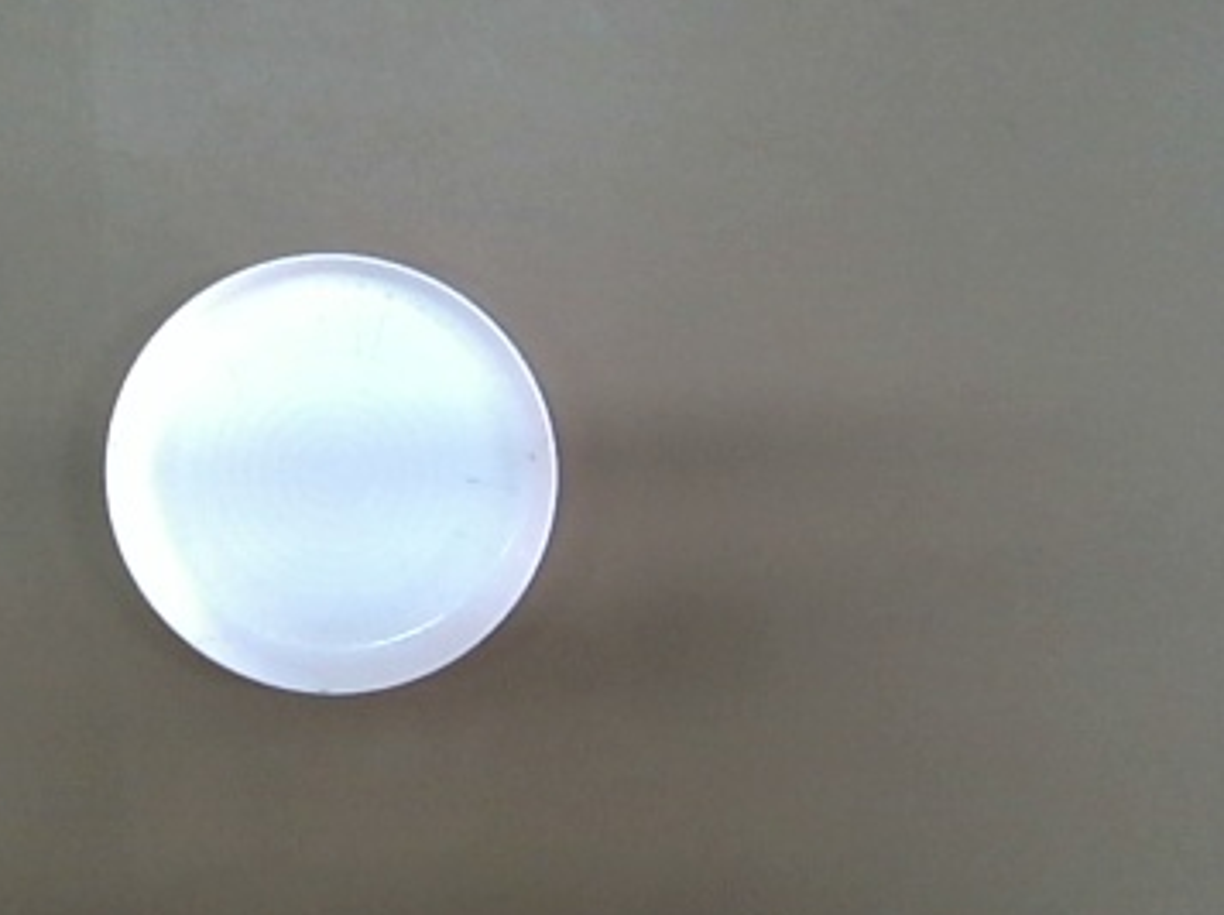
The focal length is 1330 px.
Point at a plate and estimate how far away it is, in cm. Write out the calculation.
Pixel: (327, 454)
Endpoints: (108, 474), (557, 474)
Size in pixels = 557 - 108 = 449 px
True size ≈ 18.5 cm
Depth = focal length × true size / size in pixels = 1330 × 18.5 / 449 = 54.8 cm
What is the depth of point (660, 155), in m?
0.541
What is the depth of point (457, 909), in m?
0.605
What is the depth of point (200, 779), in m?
0.590
